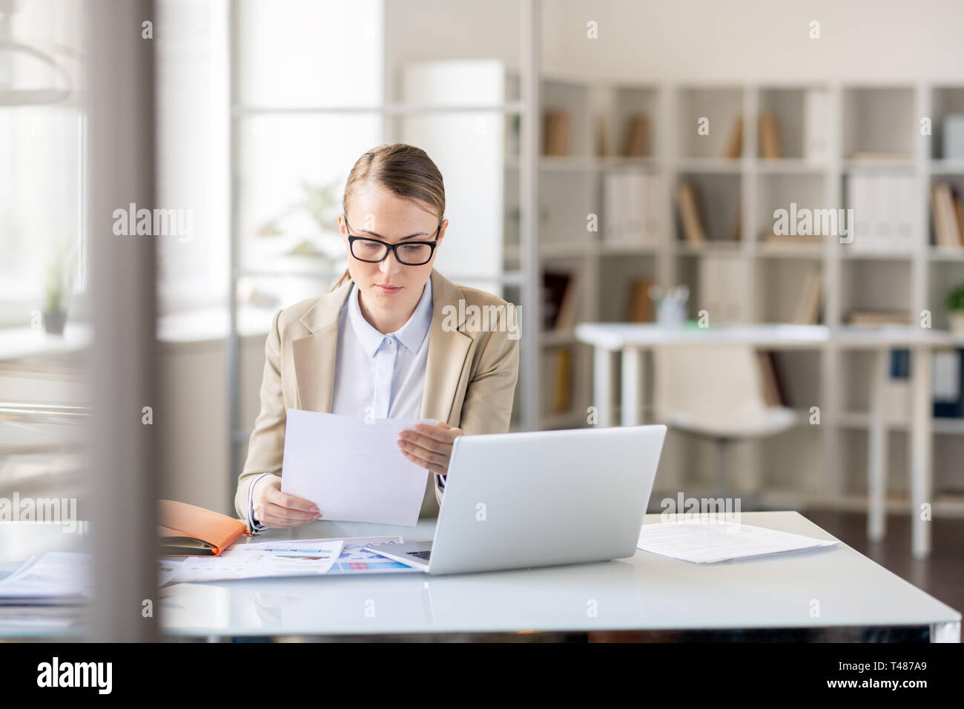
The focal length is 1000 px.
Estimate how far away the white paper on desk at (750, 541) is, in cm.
157.0
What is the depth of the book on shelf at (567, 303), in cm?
486.7
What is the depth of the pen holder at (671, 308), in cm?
426.6
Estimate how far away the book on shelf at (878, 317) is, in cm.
474.2
